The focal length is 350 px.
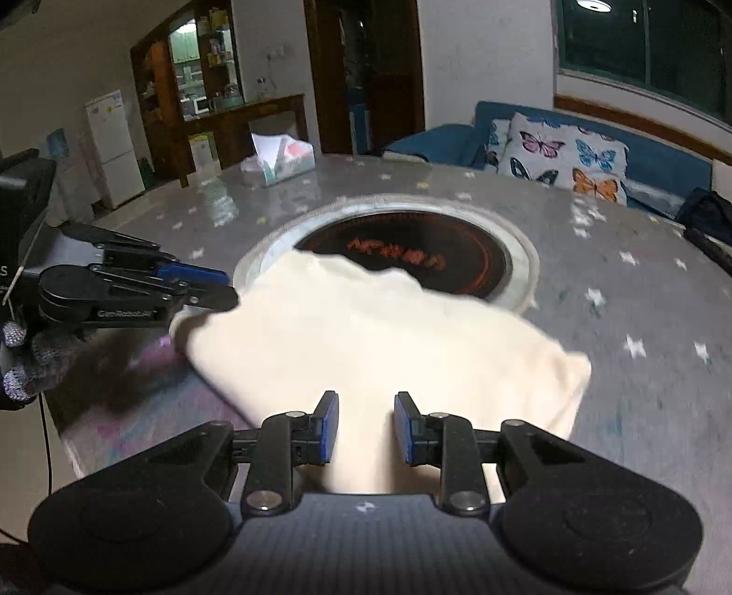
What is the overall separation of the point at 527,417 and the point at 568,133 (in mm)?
1616

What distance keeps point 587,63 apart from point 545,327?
2.586m

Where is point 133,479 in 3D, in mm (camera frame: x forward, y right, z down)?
(51, -47, 36)

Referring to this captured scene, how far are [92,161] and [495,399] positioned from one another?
468.1cm

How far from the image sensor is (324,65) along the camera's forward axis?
2.137 m

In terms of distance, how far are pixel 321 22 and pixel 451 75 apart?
109.4 cm

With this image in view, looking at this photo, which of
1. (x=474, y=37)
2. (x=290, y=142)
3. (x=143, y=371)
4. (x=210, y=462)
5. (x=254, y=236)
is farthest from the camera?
(x=474, y=37)

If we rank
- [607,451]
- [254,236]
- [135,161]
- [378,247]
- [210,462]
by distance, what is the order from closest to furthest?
[210,462] → [607,451] → [378,247] → [254,236] → [135,161]

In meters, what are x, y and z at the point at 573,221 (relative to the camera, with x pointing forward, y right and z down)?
(0.404, 0.283, -0.108)

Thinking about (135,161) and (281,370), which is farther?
(135,161)

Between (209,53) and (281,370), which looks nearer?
(281,370)

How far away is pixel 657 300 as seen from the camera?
0.851 feet

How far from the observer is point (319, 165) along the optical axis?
68.0 centimetres

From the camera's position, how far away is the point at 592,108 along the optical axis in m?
1.464

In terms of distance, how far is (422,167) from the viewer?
614mm

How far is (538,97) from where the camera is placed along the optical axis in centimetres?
152.2

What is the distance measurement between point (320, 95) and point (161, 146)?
8.760ft

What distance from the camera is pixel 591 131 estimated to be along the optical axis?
124.8cm

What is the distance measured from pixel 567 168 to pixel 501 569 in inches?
61.98

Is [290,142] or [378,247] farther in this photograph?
[290,142]

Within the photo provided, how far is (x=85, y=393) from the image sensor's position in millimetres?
224

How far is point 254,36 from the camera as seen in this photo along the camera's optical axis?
2.148m

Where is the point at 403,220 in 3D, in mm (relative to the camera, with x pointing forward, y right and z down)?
(433, 47, -99)
